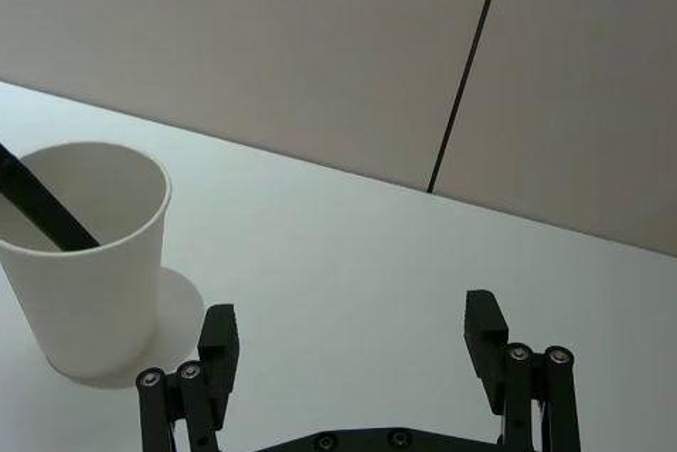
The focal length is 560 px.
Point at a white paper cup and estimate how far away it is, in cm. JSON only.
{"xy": [88, 302], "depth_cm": 26.7}
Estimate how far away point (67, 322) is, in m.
0.277
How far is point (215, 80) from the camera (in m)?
0.494
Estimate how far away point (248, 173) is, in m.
0.494
